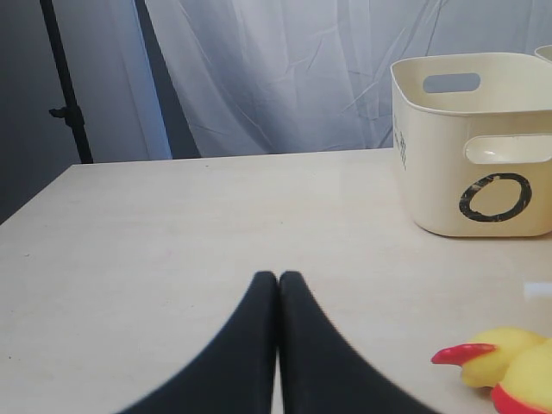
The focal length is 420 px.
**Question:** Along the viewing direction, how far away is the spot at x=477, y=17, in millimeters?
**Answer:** About 711 millimeters.

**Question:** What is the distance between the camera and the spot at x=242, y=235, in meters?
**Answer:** About 0.502 meters.

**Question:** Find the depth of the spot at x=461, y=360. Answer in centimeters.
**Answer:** About 27.9 centimeters.

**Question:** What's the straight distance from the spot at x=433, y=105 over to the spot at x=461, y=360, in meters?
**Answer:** About 0.410 meters.

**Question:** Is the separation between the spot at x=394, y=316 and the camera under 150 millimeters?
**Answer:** No.

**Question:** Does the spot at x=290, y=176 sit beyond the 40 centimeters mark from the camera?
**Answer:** Yes.

